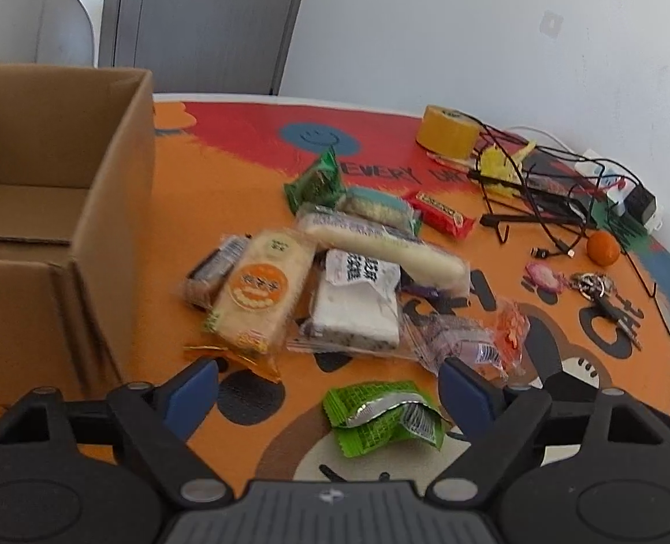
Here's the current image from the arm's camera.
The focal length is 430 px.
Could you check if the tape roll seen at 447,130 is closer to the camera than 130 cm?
yes
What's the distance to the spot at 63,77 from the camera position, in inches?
~8.9 in
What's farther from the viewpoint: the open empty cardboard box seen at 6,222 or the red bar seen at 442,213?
the red bar
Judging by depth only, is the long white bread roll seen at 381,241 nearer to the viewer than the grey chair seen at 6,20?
yes
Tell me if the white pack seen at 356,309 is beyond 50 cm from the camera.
no
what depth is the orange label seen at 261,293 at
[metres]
~0.222 m
